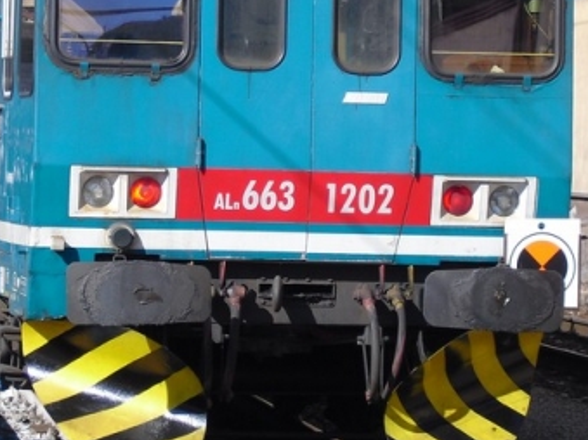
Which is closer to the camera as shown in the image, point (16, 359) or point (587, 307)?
point (16, 359)

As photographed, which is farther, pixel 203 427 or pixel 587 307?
pixel 587 307

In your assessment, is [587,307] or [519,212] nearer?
[519,212]

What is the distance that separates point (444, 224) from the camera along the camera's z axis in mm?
8479

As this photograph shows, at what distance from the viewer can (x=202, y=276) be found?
25.8ft

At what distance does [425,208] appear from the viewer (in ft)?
27.7

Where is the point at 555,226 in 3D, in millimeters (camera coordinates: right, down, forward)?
(1227, 26, 8382)

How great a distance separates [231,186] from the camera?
819cm

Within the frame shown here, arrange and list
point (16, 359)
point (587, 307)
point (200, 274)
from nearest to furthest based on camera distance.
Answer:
point (200, 274) → point (16, 359) → point (587, 307)

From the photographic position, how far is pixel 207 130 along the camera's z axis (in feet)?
26.9

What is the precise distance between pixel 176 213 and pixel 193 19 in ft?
3.03

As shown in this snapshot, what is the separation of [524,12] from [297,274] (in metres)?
1.74

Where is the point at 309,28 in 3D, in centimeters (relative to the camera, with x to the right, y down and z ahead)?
(7, -91, 837)

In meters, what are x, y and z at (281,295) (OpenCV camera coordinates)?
(-0.06, 0.35, 8.22)

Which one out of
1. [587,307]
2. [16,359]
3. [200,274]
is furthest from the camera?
[587,307]

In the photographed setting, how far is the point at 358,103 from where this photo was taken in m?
8.39

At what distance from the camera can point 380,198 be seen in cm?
839

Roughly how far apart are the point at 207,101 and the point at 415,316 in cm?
143

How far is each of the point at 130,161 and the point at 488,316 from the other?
5.87 feet

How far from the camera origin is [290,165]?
27.2 feet

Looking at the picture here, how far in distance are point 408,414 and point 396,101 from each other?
1.57m

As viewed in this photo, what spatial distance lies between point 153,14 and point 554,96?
6.62 feet

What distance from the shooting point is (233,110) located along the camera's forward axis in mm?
8236
